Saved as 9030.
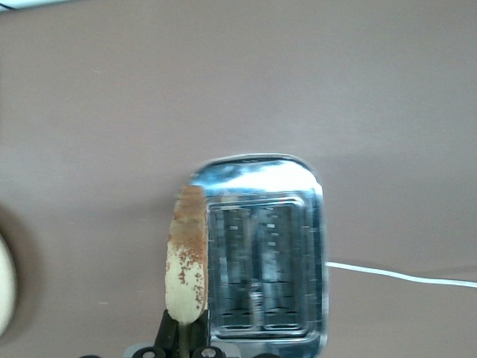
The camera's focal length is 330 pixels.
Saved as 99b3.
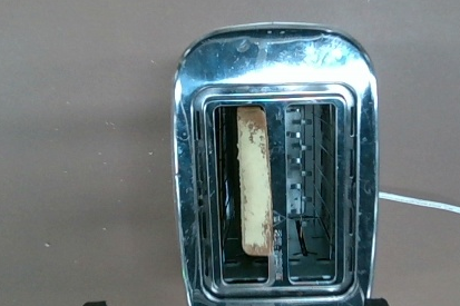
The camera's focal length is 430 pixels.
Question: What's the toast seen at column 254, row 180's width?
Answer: 2.2 centimeters.

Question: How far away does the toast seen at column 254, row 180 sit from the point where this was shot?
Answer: 30.5 centimeters.

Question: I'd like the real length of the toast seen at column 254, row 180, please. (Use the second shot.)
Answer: 10.9 centimeters.

